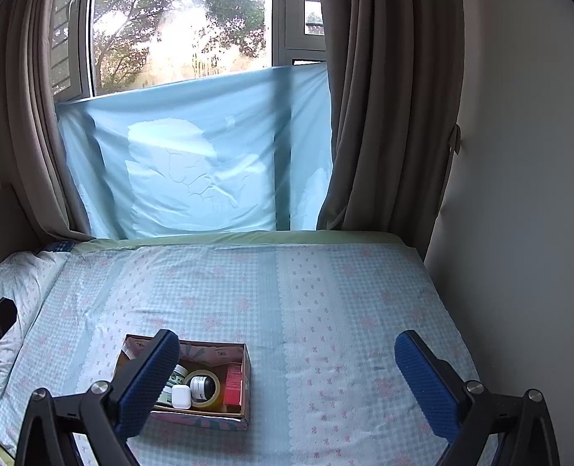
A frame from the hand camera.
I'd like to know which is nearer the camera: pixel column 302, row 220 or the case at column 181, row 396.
The case at column 181, row 396
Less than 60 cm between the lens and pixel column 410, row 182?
Nope
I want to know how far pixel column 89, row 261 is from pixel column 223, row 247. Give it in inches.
Approximately 24.2 in
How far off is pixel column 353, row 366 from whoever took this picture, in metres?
Approximately 0.552 m
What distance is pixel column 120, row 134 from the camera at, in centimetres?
Approximately 92.6 cm
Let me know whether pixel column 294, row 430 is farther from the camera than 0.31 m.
Yep
